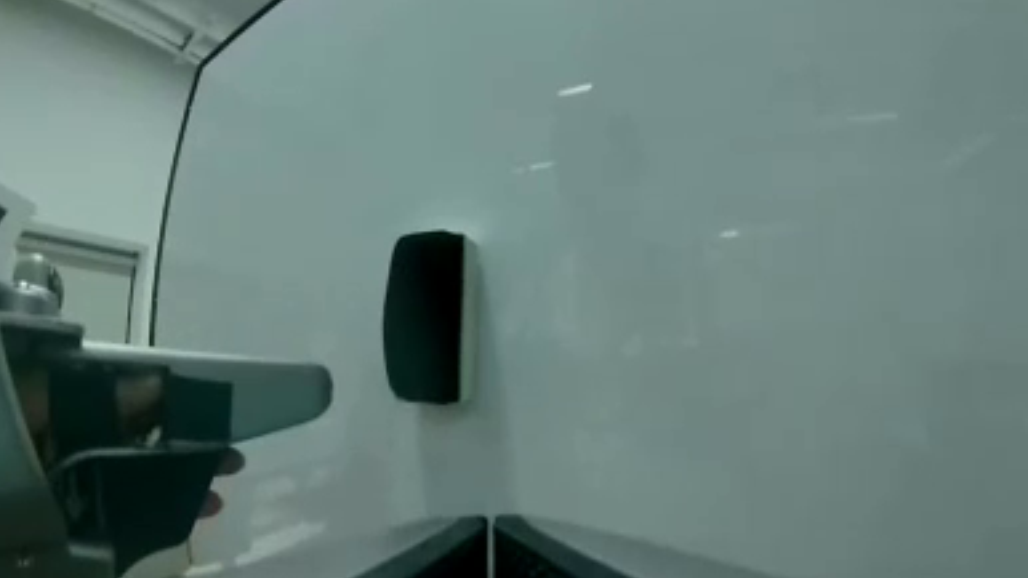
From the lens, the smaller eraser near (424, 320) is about 25 cm away.
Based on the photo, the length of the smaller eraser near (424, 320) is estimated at 11 cm.
